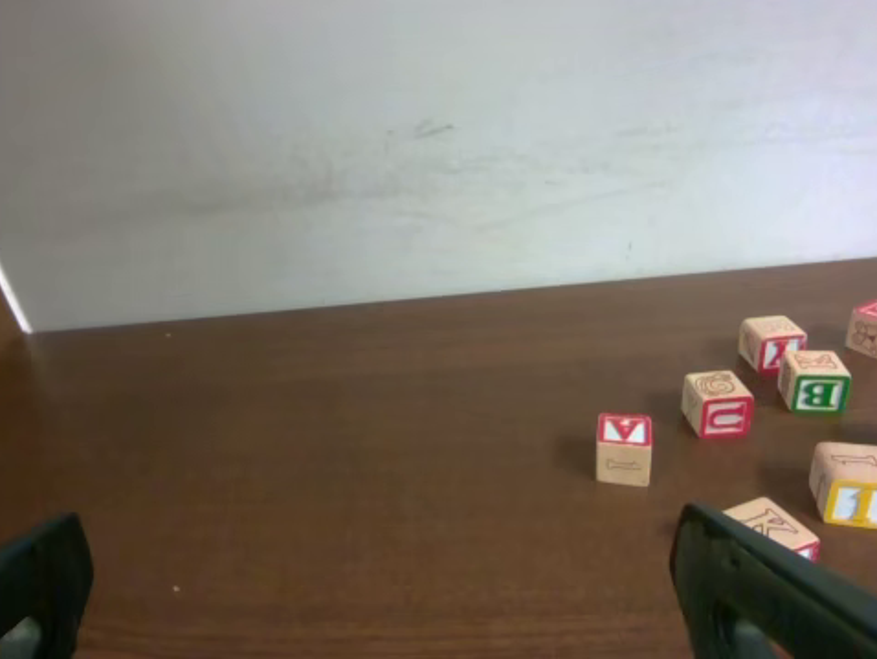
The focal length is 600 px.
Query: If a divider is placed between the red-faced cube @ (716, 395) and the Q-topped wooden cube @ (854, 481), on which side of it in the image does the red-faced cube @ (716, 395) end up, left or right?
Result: left
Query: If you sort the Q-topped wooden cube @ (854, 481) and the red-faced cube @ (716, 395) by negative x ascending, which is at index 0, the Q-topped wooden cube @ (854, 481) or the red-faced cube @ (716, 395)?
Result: the Q-topped wooden cube
